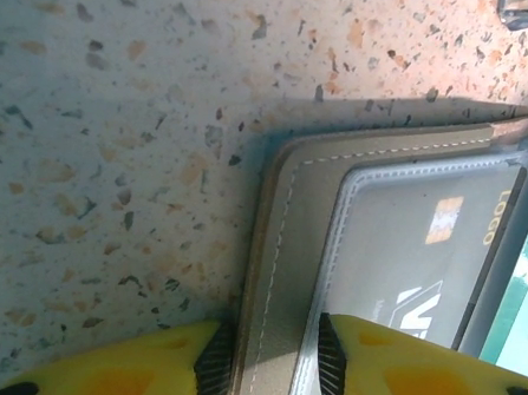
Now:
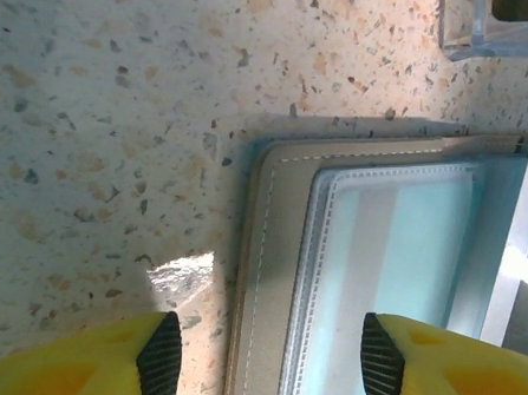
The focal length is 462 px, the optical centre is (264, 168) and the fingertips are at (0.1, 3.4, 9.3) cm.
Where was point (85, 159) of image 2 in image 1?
[48, 167]
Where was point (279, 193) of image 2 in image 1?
[299, 202]
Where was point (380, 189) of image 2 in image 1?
[414, 188]
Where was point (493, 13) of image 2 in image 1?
out of view
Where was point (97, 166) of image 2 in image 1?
[65, 175]
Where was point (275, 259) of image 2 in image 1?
[290, 275]
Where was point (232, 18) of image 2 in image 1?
out of view
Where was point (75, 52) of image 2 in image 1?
[25, 21]
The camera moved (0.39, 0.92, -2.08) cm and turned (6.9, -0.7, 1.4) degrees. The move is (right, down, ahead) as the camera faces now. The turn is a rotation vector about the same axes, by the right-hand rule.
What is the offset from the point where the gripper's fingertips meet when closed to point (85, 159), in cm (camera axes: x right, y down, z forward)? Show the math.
In image 1: (48, 167)
Lens distortion: small
With the camera's turn undone = (48, 167) rotated by (-6.9, 0.7, -1.4) degrees = (54, 228)
Parallax in y = 228 - 159 = 69 px
Pixels from centre = 228 - 168 = 60 px
Depth = (focal length * move down - pixels from centre * move ahead) / parallax = (462 * 0.92 - 60 * (-2.08)) / 69 = (425.04 - (-124.8)) / 69 = 549.84 / 69 = 8.0 cm
Right of the camera = (x - centre x) * depth / focal length = (85 - 264) * 8.0 / 462 = -3.1 cm
Down from the camera = (y - centre y) * depth / focal length = (159 - 168) * 8.0 / 462 = -0.2 cm
Offset = (right, down, depth) - fingertips = (-3.1, -0.2, 8.0) - (0.1, 3.4, 9.3) = (-3.2, -3.6, -1.3) cm
Between the fingers? no
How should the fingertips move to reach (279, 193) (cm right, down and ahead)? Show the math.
In image 1: (299, 202)
Lens distortion: small
With the camera's turn undone = (299, 202) rotated by (-6.9, 0.7, -1.4) degrees = (307, 258)
Parallax in y = 258 - 193 = 65 px
Pixels from centre = 258 - 168 = 90 px
Depth = (focal length * move down - pixels from centre * move ahead) / parallax = (462 * 0.92 - 90 * (-2.08)) / 65 = (425.04 - (-187.2)) / 65 = 612.24 / 65 = 9.4 cm
Right of the camera = (x - centre x) * depth / focal length = (279 - 264) * 9.4 / 462 = 0.3 cm
Down from the camera = (y - centre y) * depth / focal length = (193 - 168) * 9.4 / 462 = 0.5 cm
Offset = (right, down, depth) - fingertips = (0.3, 0.5, 9.4) - (0.1, 3.4, 9.3) = (0.2, -2.9, 0.1) cm
Between the fingers? no
